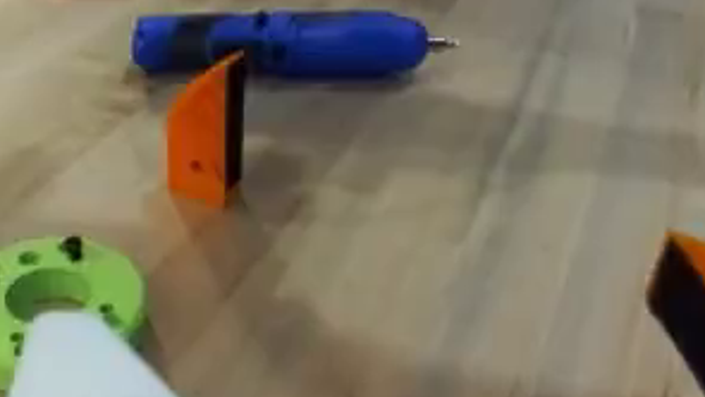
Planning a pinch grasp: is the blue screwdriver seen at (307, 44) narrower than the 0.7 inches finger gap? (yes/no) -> No.
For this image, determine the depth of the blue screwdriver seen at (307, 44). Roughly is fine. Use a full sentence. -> From where the picture was taken, the blue screwdriver seen at (307, 44) is about 59 centimeters away.
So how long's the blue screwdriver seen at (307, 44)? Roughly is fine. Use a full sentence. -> From one end to the other, the blue screwdriver seen at (307, 44) is roughly 24 centimeters.
